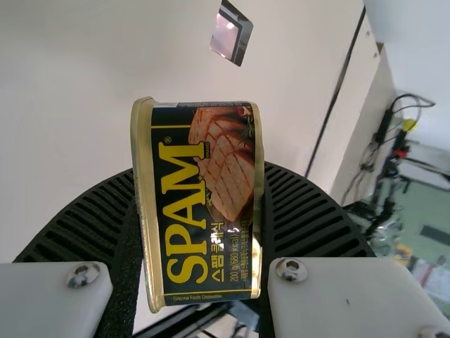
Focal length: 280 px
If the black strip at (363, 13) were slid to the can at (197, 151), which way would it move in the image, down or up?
down
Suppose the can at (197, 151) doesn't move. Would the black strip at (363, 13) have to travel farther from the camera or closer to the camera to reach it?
closer
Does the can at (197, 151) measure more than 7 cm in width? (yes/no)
no
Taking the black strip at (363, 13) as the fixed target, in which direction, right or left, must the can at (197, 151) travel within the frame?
right
